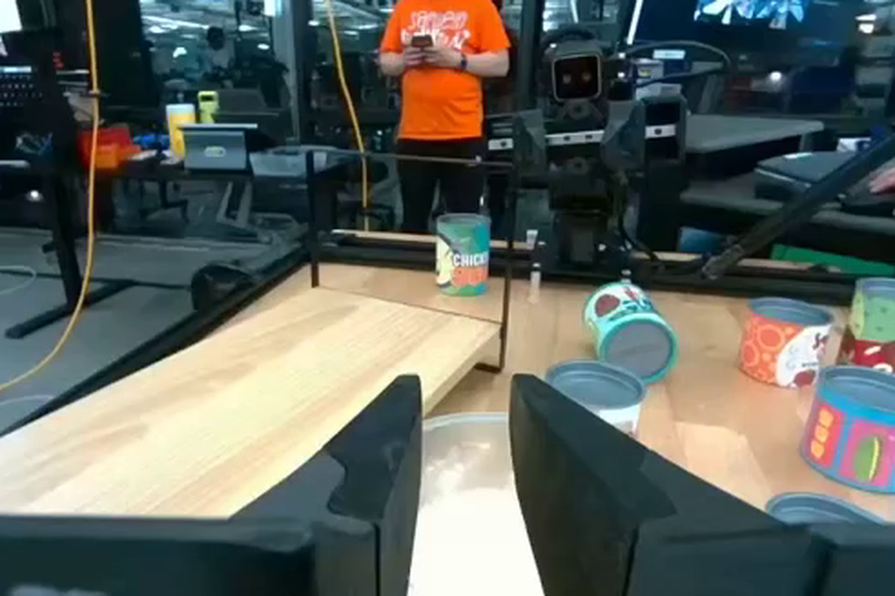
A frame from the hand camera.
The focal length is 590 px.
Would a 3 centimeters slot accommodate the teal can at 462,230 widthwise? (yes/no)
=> No
